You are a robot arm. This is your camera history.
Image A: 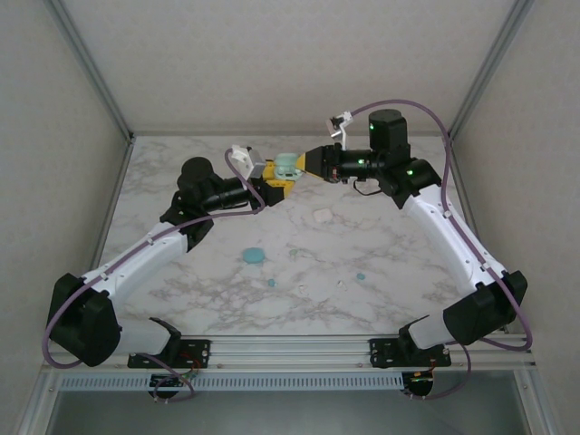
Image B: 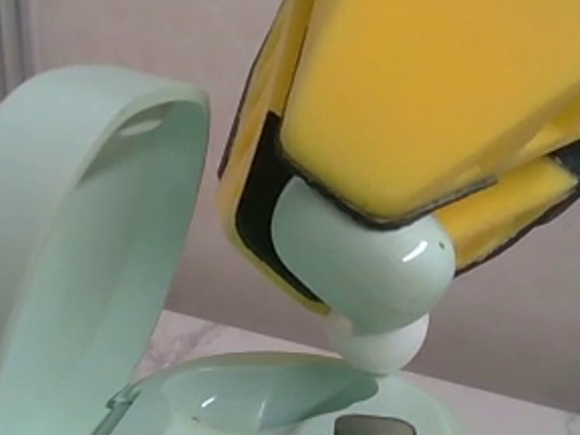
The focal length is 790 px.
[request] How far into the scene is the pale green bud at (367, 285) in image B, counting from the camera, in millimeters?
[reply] 85mm
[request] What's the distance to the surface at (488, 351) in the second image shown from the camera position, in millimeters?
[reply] 765mm
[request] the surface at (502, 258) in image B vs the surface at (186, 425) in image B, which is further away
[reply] the surface at (502, 258) in image B
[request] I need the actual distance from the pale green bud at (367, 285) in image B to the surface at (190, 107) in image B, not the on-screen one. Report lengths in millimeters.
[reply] 28mm
